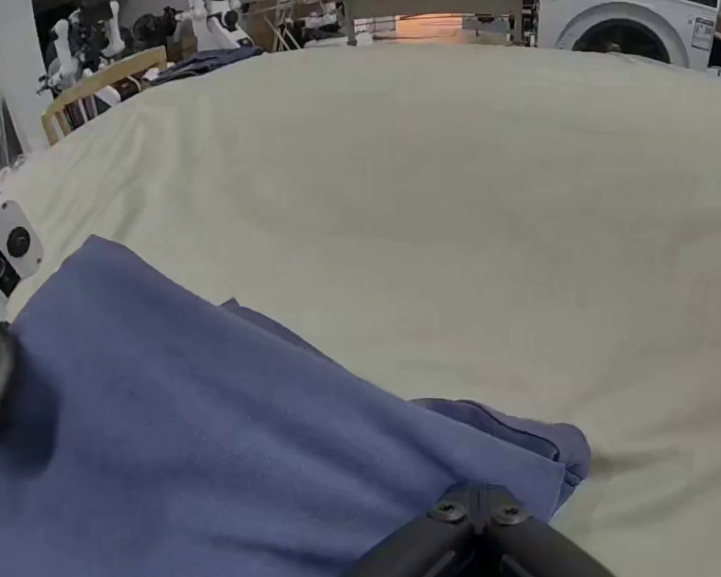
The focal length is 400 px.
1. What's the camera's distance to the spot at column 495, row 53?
around 68.0 centimeters
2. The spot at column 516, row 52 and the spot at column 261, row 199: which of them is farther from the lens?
the spot at column 516, row 52
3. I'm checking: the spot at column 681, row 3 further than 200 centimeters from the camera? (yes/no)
no
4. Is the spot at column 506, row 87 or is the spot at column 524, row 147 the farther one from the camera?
the spot at column 506, row 87
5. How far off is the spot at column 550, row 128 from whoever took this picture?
around 31.4 centimeters
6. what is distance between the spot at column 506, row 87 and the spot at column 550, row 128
around 16.2 centimeters
